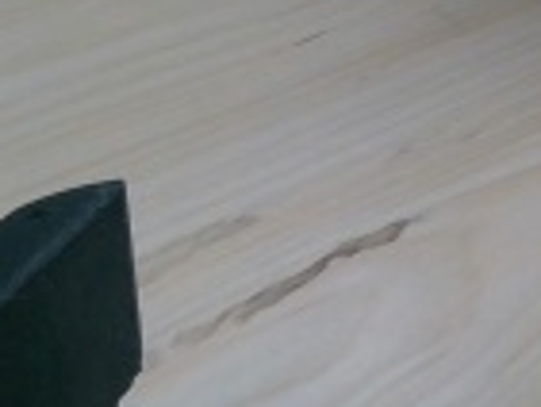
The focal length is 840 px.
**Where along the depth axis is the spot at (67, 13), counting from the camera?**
28.7 cm

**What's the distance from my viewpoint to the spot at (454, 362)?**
18.4 cm

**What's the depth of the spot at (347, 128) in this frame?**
23.8 cm

